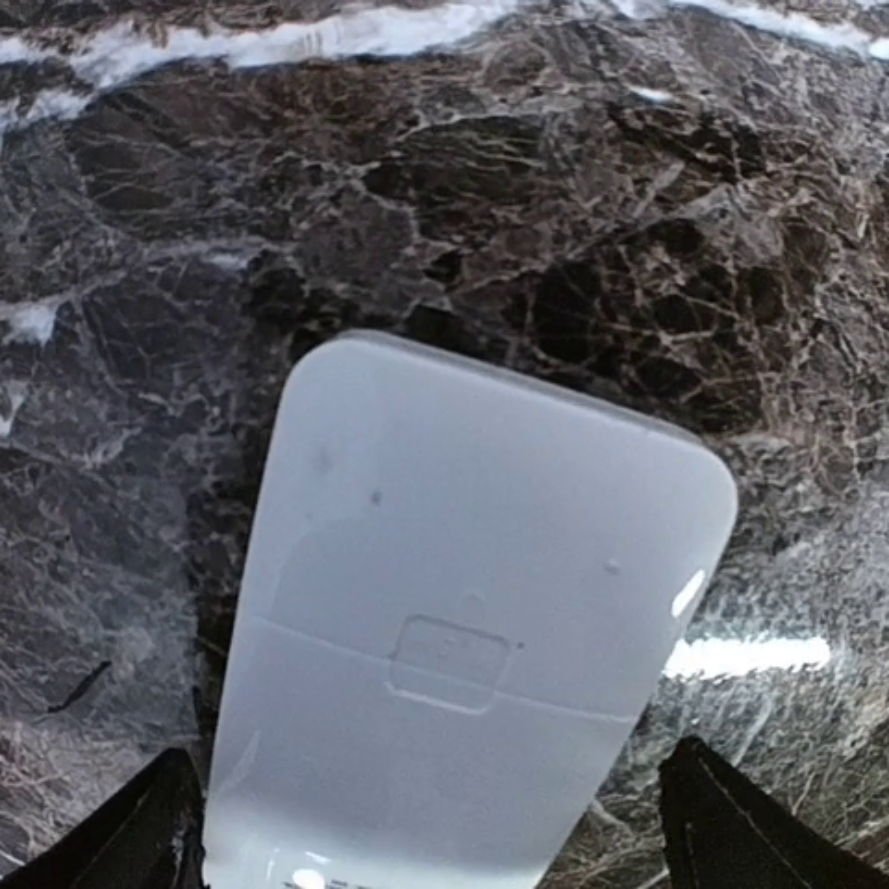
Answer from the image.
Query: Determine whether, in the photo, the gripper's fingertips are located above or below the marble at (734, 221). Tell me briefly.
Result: In the photo, the gripper's fingertips are below the marble at (734, 221).
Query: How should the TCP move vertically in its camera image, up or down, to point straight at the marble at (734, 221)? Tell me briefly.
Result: Move the hand up.
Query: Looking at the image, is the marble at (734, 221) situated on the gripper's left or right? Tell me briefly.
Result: The marble at (734, 221)? right.
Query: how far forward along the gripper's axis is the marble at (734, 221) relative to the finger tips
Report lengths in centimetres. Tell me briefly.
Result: 2 cm ahead.
